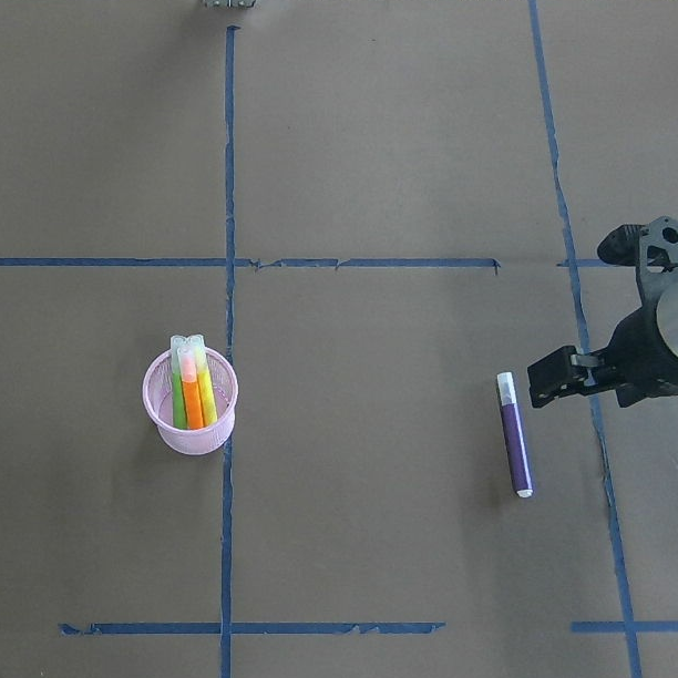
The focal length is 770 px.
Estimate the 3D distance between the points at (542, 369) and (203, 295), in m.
0.381
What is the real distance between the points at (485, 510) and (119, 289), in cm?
46.6
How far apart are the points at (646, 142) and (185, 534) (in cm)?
74.1
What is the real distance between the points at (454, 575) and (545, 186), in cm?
48.0
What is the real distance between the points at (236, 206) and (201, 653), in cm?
49.8
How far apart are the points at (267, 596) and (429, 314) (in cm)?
35.9
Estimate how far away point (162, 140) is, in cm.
96.0
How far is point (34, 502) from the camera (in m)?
0.797
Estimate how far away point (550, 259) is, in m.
0.901
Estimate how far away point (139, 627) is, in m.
0.757
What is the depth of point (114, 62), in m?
0.997
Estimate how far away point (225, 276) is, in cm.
89.1
